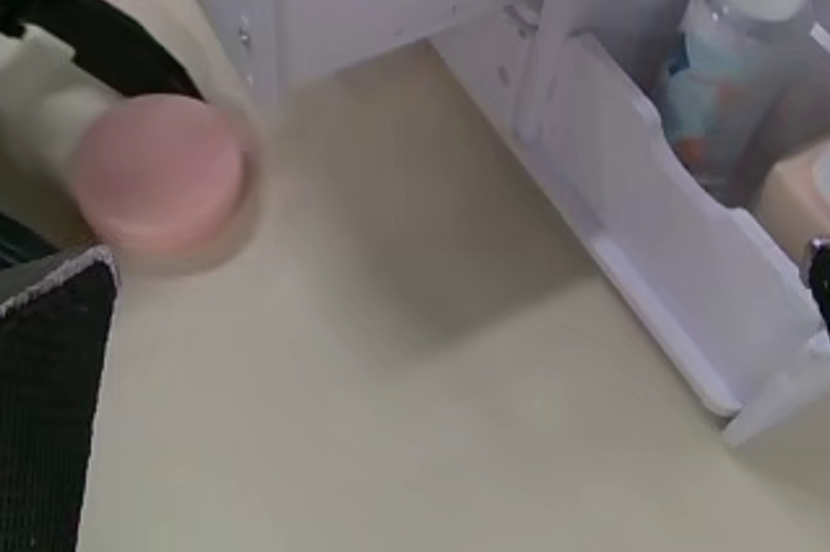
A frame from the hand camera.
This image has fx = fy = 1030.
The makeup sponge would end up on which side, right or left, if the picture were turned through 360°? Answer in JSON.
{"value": "left"}
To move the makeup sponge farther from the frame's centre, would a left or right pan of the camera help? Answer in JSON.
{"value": "right"}
